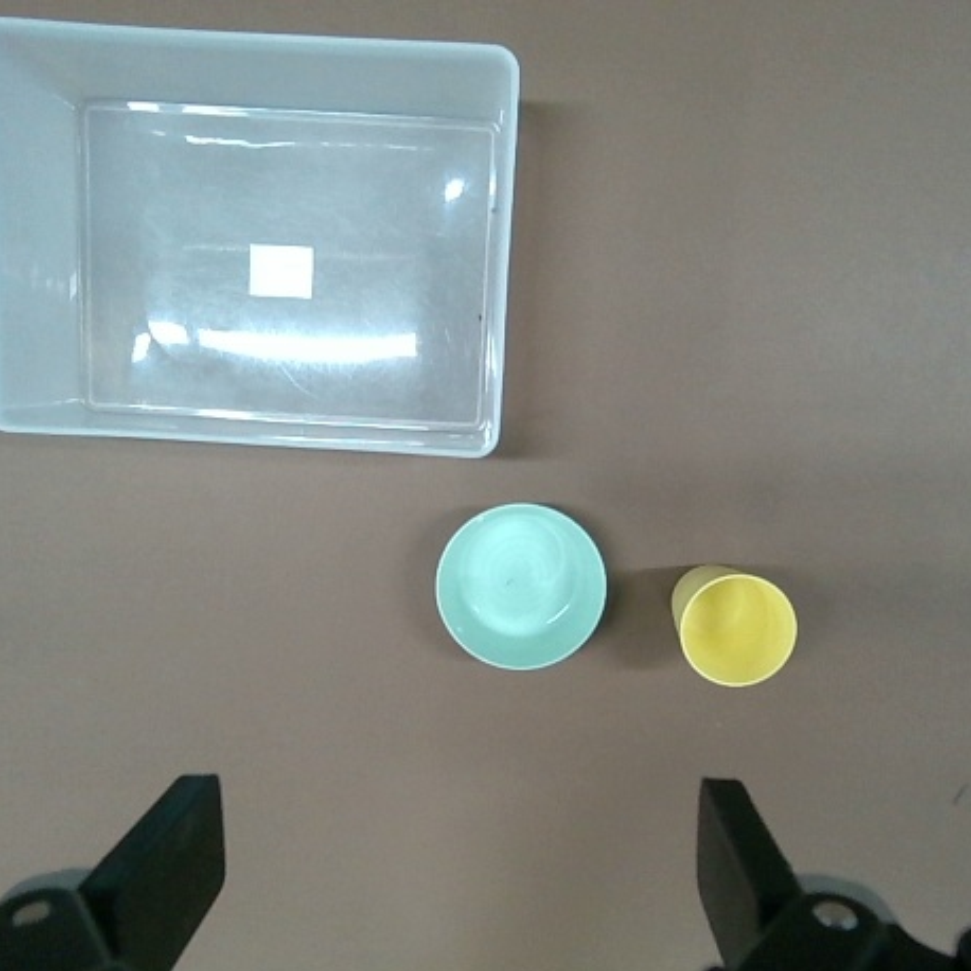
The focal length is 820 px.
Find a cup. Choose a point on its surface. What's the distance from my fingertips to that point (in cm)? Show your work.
Where the fingertips would meet: at (459, 828), depth ≈ 16.4 cm
Cup: at (732, 620), depth ≈ 59.2 cm
Ahead = object depth - fingertip depth = 59.2 - 16.4 = 42.8 cm
Right of the fingertips ≈ 17.0 cm
Down from the fingertips ≈ 1.1 cm
Straight-line distance = √(ahead² + right² + down²) = √(42.8² + 17.0² + 1.1²) = 46.1 cm
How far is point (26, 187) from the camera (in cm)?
52.2
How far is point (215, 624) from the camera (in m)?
0.62
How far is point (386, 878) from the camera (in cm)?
65.0
